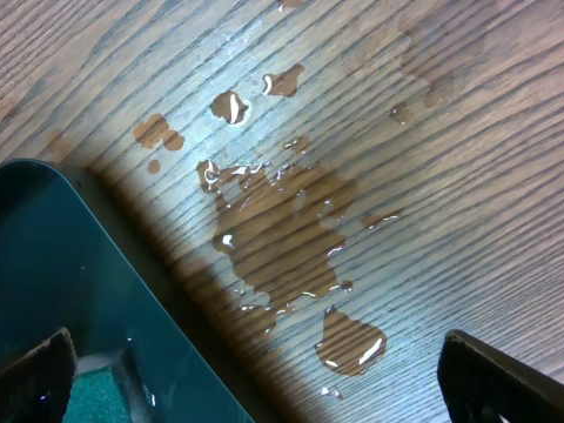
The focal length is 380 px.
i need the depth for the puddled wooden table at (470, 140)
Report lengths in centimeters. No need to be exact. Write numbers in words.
nineteen centimetres
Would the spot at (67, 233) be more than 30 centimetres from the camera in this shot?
no
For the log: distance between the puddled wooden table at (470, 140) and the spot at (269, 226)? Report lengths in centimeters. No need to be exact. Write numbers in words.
eleven centimetres
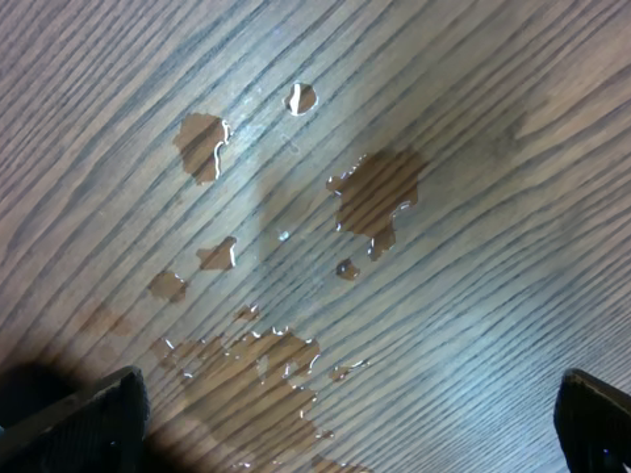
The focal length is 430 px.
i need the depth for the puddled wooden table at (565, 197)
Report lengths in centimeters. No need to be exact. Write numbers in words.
nineteen centimetres
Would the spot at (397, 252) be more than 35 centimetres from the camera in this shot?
no
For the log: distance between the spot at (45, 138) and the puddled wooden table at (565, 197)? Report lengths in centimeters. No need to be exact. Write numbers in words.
twenty-four centimetres
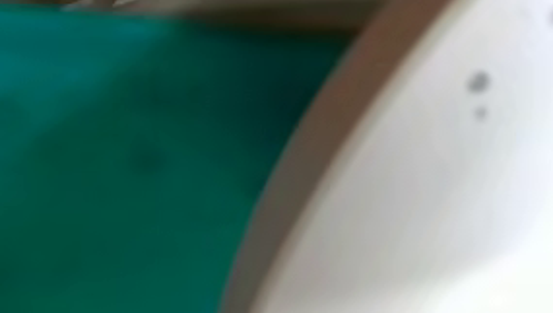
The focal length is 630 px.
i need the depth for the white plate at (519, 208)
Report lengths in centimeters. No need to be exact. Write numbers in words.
ten centimetres
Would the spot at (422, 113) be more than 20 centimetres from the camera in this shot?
no
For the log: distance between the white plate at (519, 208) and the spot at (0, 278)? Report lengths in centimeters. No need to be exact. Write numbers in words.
eighteen centimetres
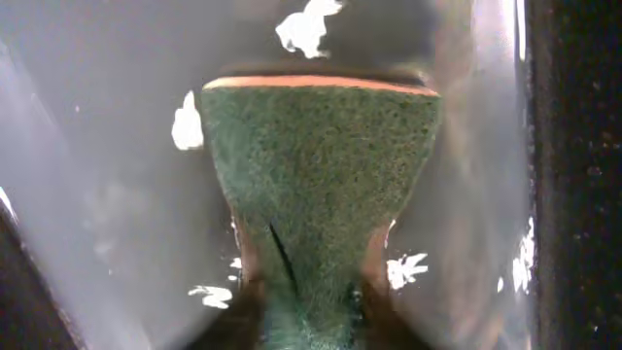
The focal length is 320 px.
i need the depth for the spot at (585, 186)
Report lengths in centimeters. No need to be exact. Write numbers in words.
eight centimetres
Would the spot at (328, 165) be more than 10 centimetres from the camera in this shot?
no
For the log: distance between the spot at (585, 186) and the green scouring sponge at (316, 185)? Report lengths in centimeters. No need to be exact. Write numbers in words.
seven centimetres
